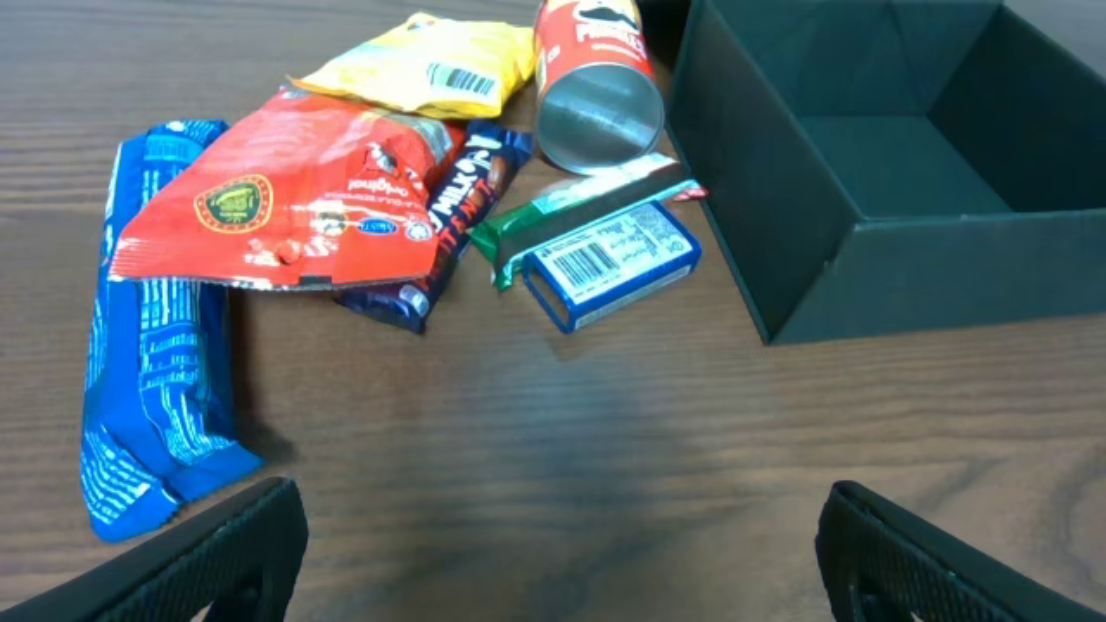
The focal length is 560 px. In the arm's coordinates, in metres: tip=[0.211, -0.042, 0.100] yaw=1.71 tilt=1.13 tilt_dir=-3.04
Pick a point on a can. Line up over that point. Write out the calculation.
Can: at (600, 102)
Going straight down, the gripper lands: below the image
Gap right in the image ~ 0.027 m
Gap up in the image ~ 0.227 m
Image right, in the arm's axes = (cos(yaw), sin(yaw)) = (cos(1.71), sin(1.71)) = (-0.139, 0.990)
Image up, in the arm's axes = (-sin(yaw), cos(yaw)) = (-0.990, -0.139)
Move = gap right * image right + gap up * image up = 0.027 * (-0.139, 0.990) + 0.227 * (-0.990, -0.139) = (-0.228, -0.005) m
Target = tip + move = (0.211, -0.042) + (-0.228, -0.005) = (-0.017, -0.047) m
Length of the move = sqrt((-0.228)**2 + (-0.005)**2) = 0.228 m
Already lined up (within 0.02 m)? 0.228 >= 0.02, so no
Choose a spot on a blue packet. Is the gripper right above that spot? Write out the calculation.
Blue packet: at (163, 455)
Going straight down, the gripper lands: below the image
Gap right in the image ~ -0.116 m
Gap up in the image ~ 0.041 m
Image right, in the arm's axes = (cos(yaw), sin(yaw)) = (cos(1.71), sin(1.71)) = (-0.139, 0.990)
Image up, in the arm's axes = (-sin(yaw), cos(yaw)) = (-0.990, -0.139)
Move = gap right * image right + gap up * image up = -0.116 * (-0.139, 0.990) + 0.041 * (-0.990, -0.139) = (-0.024, -0.121) m
Target = tip + move = (0.211, -0.042) + (-0.024, -0.121) = (0.187, -0.163) m
Length of the move = sqrt((-0.024)**2 + (-0.121)**2) = 0.123 m
Lined up (within 0.02 m)? 0.123 >= 0.02, so no
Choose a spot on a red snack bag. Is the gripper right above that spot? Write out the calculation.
Red snack bag: at (294, 209)
Going straight down, the gripper lands: below the image
Gap right in the image ~ -0.096 m
Gap up in the image ~ 0.131 m
Image right, in the arm's axes = (cos(yaw), sin(yaw)) = (cos(1.71), sin(1.71)) = (-0.139, 0.990)
Image up, in the arm's axes = (-sin(yaw), cos(yaw)) = (-0.990, -0.139)
Move = gap right * image right + gap up * image up = -0.096 * (-0.139, 0.990) + 0.131 * (-0.990, -0.139) = (-0.116, -0.113) m
Target = tip + move = (0.211, -0.042) + (-0.116, -0.113) = (0.095, -0.155) m
Length of the move = sqrt((-0.116)**2 + (-0.113)**2) = 0.162 m
Lined up (within 0.02 m)? 0.162 >= 0.02, so no
